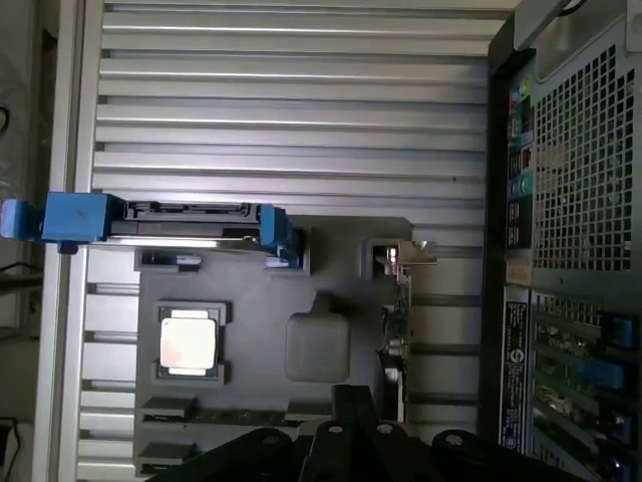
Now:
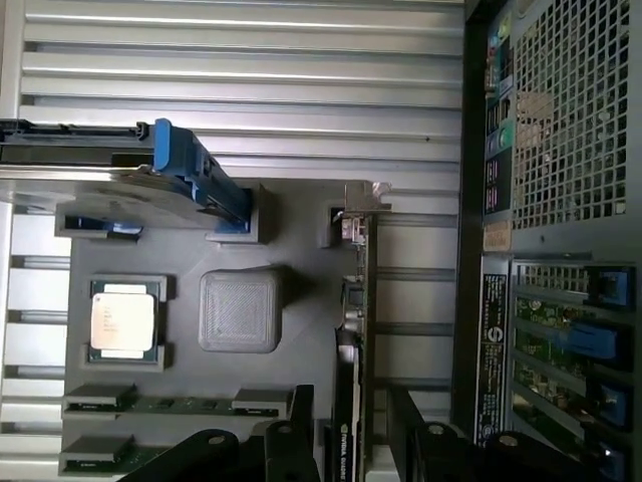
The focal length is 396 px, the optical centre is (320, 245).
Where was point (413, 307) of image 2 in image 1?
[442, 330]
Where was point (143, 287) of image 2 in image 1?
[205, 313]
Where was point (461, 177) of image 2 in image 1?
[486, 215]
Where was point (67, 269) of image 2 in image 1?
[135, 295]
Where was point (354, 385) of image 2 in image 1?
[399, 403]
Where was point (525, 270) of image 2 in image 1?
[544, 300]
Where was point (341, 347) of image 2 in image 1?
[386, 370]
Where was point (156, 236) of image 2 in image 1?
[215, 267]
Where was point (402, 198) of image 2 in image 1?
[432, 232]
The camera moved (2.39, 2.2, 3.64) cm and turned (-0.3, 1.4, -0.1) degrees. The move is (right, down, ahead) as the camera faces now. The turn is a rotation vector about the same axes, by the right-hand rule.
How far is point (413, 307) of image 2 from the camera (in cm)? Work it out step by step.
Same point in image 1: (442, 330)
Lens distortion: small
With the camera's turn undone = (442, 330) rotated by (0.3, -1.4, 0.1) degrees = (431, 327)
Disparity in y = 327 - 307 = 20 px
Pixels from centre = 327 - 245 = 82 px
Depth = (focal length × move down - pixels from centre × move ahead) / disparity = (396 × 2.2 - 82 × 3.64) / 20 = (871.2 - 298.48) / 20 = 572.72 / 20 = 28.6 cm
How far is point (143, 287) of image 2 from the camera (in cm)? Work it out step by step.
Same point in image 1: (205, 313)
Lens distortion: small
With the camera's turn undone = (205, 313) rotated by (0.3, -1.4, 0.1) degrees = (194, 311)
Disparity in x = 194 - 143 = 51 px
Pixels from centre = 194 - 320 = -126 px
Depth = (focal length × move right - pixels from centre × move ahead) / disparity = (396 × 2.39 - (-126) × 3.64) / 51 = (946.44 - (-458.64)) / 51 = 1405.08 / 51 = 27.6 cm
